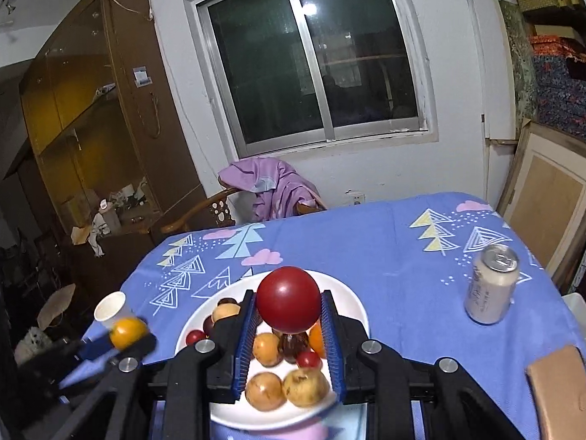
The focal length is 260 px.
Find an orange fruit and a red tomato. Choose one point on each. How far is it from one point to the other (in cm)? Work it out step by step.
Orange fruit: at (127, 330), depth ≈ 17.0 cm
Red tomato: at (288, 295), depth ≈ 11.0 cm
Gap in the image plane ≈ 14.1 cm
Depth gap = 17.0 − 11.0 = 6.0 cm
Total distance = √(gap in the image plane² + depth gap²) = √(14.1² + 6.0²) = 15.3 cm
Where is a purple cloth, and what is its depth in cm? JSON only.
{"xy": [279, 187], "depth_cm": 109.7}
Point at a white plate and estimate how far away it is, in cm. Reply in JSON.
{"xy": [239, 415], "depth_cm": 23.0}
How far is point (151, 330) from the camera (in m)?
0.402
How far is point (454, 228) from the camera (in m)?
0.426
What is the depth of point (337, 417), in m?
0.221
